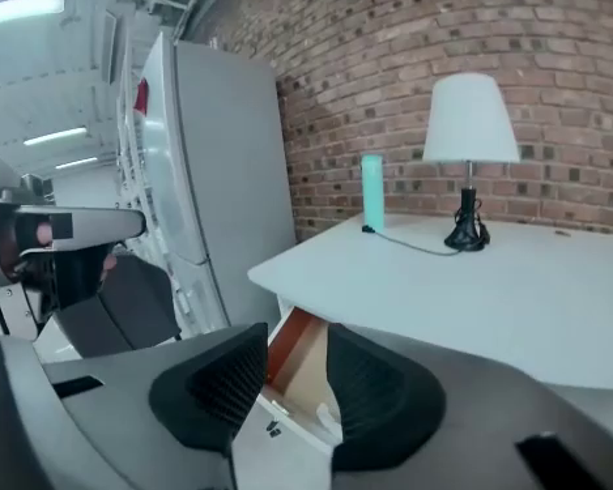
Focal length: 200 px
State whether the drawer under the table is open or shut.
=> The drawer is open.
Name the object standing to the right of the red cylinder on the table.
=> A lamp, but the cylinder is turquoise.
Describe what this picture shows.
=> A gripper's dark fingers point toward an open drawer beneath a white table that holds a lamp and a turquoise cylinder, with a brick wall and a tall pale fridge-like cabinet behind.
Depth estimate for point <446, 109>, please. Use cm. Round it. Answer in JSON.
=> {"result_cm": 29}
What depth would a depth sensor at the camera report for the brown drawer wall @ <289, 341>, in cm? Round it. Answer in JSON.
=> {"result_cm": 45}
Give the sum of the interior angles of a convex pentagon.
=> 540 degrees
